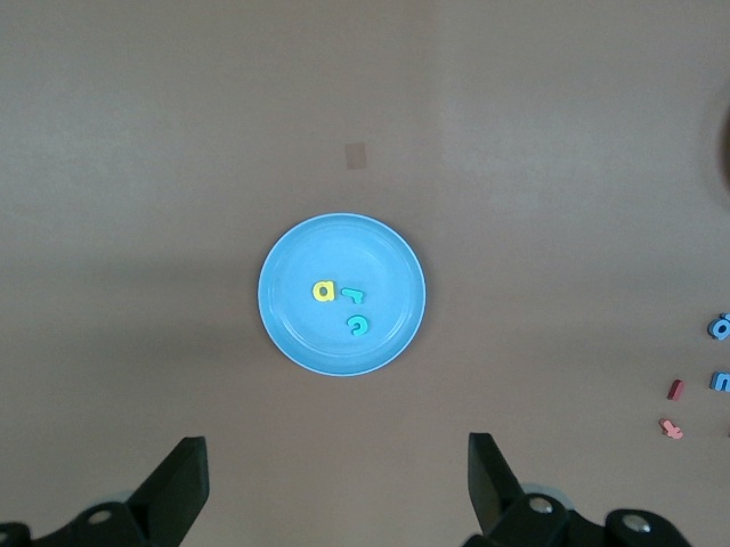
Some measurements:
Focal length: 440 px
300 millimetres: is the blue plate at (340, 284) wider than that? no
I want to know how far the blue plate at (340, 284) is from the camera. 54.2 centimetres
